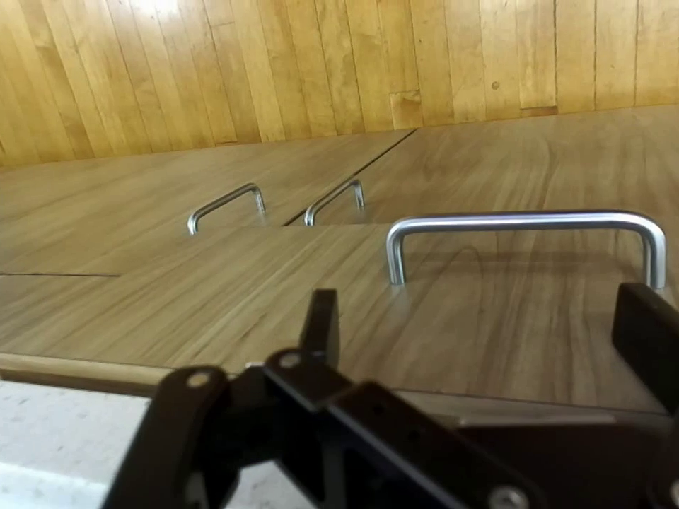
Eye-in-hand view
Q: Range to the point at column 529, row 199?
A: 44 cm
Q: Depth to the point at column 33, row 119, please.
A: 130 cm
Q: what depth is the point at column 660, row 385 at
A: 13 cm
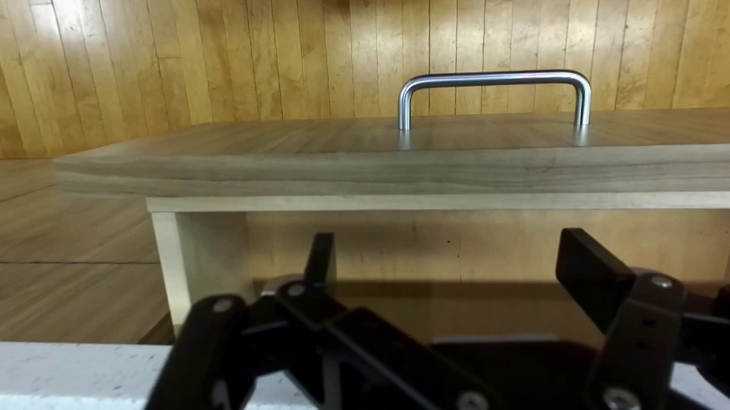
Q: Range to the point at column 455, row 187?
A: 19 cm
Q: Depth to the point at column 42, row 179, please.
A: 74 cm
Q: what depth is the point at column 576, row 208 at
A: 19 cm
